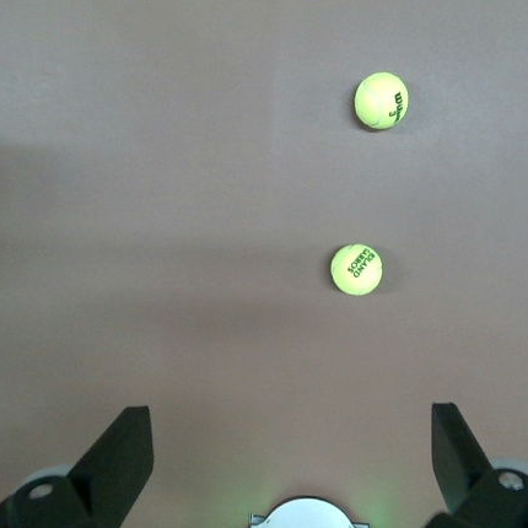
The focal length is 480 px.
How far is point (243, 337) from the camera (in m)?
0.69
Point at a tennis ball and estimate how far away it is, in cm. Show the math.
Location: (382, 93)
Edges: (381, 73), (381, 128)
Apparent span = 128 - 73 = 55 px
Real span ≈ 6.6 cm
Distance = focal length × real span / apparent span = 480 × 6.6 / 55 = 57.6 cm
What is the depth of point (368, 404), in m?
0.71
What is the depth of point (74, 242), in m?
0.67
